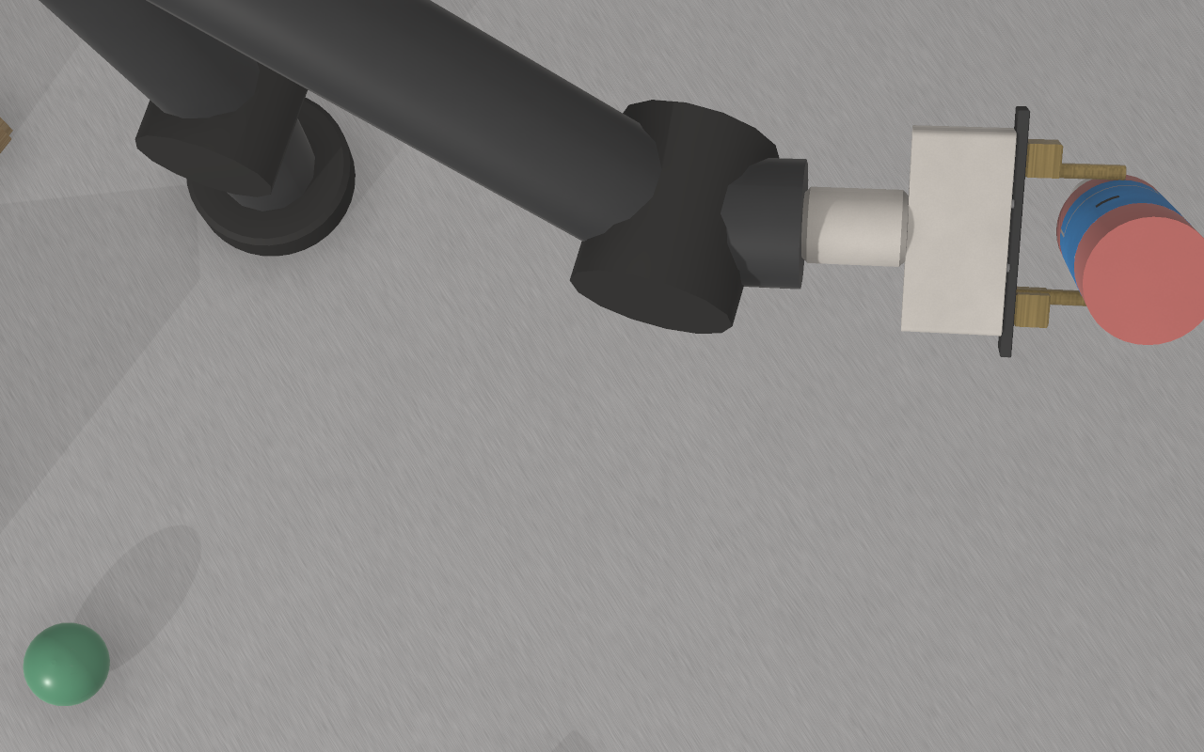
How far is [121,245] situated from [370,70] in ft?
1.573

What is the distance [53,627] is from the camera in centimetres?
111.3

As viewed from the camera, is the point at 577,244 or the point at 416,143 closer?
the point at 416,143

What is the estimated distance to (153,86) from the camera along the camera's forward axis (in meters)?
0.974

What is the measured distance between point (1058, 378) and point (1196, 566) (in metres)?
0.165

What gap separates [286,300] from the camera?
1206mm

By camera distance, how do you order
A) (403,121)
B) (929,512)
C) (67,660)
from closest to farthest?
(403,121)
(67,660)
(929,512)

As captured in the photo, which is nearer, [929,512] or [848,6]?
[929,512]

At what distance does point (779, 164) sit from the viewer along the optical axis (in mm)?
870

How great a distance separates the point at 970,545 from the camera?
1.170 meters

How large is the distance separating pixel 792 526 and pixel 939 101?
347 millimetres

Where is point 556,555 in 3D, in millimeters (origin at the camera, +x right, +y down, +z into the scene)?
(-33, 128, 1167)

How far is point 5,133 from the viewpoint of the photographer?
121.9 centimetres

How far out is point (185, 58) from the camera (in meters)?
0.959

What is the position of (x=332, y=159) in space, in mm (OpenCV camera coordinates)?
(-197, -159, 1193)

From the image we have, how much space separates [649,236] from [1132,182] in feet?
0.822

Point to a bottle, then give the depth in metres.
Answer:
(1132, 259), 0.746 metres

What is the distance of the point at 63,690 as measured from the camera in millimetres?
1095
